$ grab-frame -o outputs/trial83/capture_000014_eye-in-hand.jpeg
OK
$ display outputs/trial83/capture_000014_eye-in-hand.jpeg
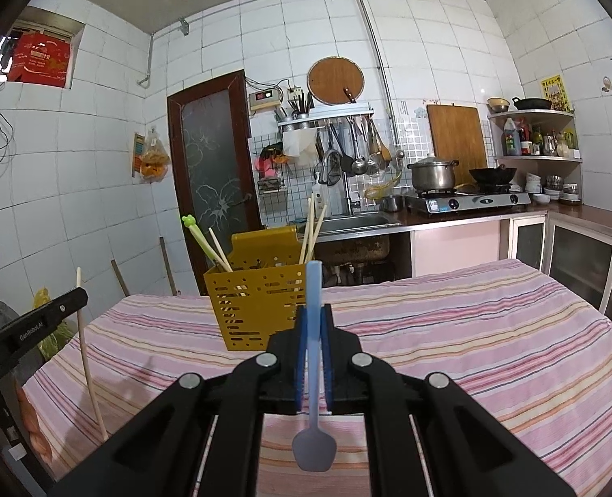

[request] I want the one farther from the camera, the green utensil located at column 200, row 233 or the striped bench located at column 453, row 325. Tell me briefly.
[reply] The green utensil lies farther out.
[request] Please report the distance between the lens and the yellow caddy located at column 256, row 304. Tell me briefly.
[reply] Somewhere near 33.2 cm.
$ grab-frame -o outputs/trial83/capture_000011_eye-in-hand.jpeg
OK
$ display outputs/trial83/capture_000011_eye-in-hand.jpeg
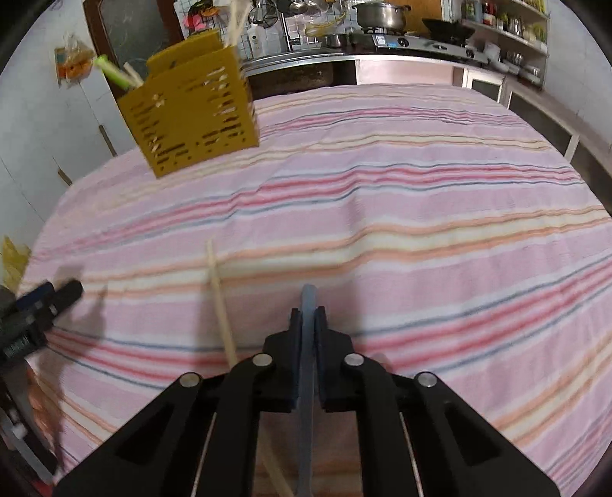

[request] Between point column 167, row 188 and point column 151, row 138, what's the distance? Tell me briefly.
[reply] Approximately 7.1 cm.
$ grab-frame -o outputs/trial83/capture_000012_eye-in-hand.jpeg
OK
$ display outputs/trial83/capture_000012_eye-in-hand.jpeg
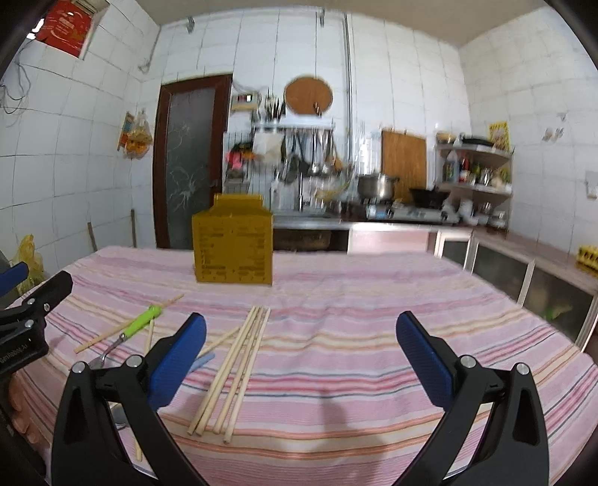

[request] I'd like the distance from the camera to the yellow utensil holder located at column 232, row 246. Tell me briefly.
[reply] The camera is 41.7 cm from the yellow utensil holder located at column 232, row 246.
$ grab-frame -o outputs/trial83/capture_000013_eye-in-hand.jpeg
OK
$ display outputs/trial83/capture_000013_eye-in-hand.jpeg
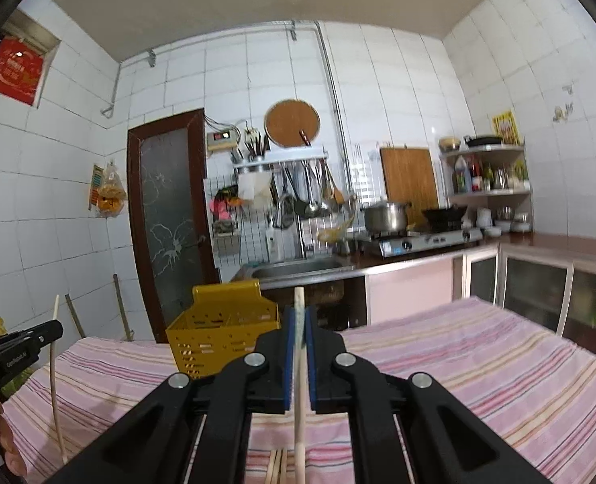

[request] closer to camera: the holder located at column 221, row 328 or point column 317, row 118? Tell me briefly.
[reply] The holder located at column 221, row 328 is closer to the camera.
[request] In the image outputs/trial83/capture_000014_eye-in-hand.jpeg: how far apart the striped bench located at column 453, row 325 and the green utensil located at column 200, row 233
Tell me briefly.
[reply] ~40.3 cm
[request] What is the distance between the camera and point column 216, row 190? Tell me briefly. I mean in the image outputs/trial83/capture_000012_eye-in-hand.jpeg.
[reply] Looks like 165.3 cm.
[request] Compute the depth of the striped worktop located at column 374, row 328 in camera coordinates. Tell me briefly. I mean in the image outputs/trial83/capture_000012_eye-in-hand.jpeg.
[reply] Its depth is about 31.1 cm.
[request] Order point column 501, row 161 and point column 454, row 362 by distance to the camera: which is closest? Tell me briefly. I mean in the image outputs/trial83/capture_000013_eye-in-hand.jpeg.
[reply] point column 454, row 362
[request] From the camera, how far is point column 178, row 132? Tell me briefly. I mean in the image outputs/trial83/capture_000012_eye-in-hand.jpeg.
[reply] I'd estimate 151.4 cm.
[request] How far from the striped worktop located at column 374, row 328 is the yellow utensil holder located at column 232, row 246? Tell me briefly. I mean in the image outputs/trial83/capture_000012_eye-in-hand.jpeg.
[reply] That's roughly 28.5 cm.
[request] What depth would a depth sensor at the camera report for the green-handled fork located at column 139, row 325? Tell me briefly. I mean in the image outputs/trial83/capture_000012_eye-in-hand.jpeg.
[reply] Estimated at 27.0 cm.
